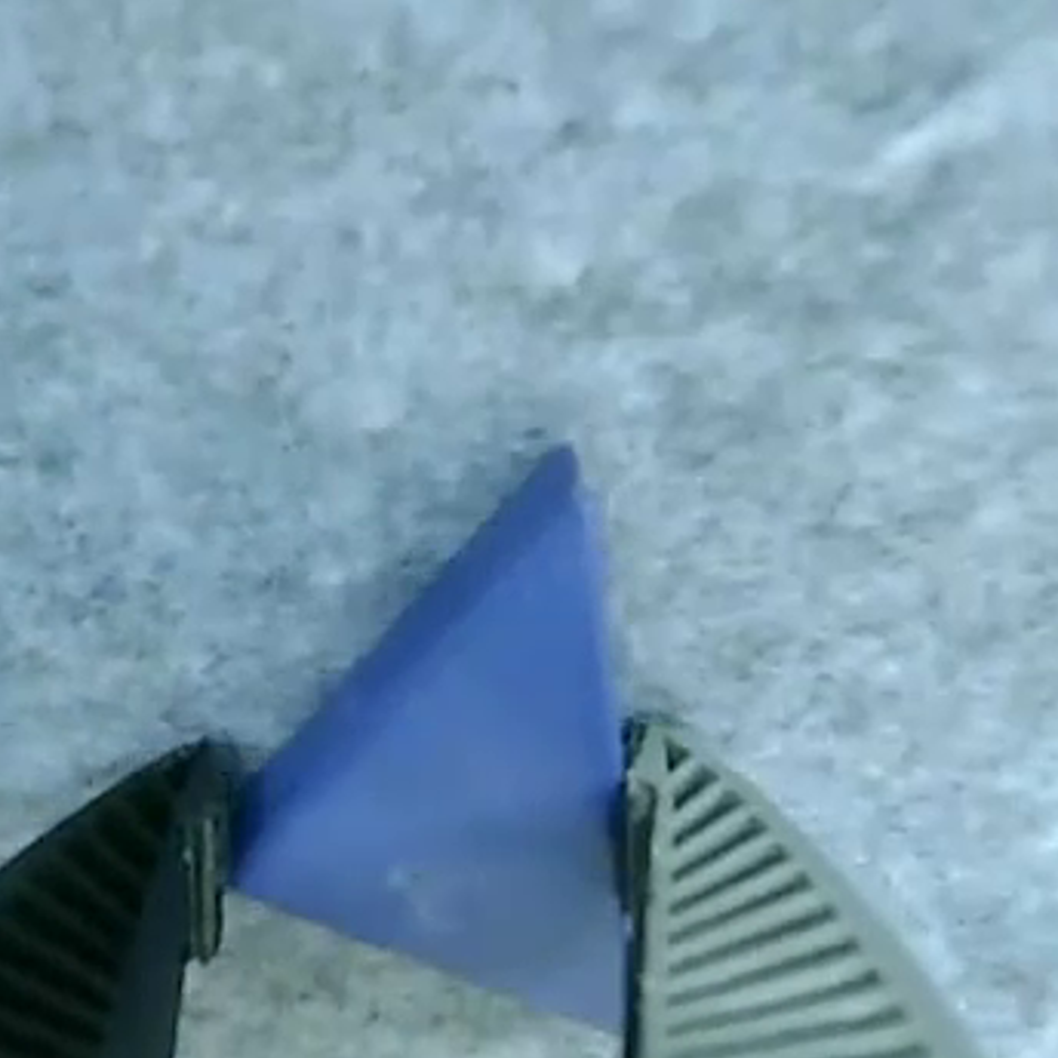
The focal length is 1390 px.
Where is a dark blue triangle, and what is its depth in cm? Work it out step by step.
Location: (453, 764)
Edges: (295, 734), (618, 738)
Span in the image = sqrt((618 - 295)**2 + (738 - 734)**2) = 323 px
Physical span ~ 2.6 cm
Distance from the camera = focal length * physical span / span in the image = 1390 * 2.6 / 323 = 11.2 cm
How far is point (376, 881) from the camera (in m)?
0.118
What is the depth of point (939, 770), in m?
0.122
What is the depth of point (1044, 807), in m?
0.125
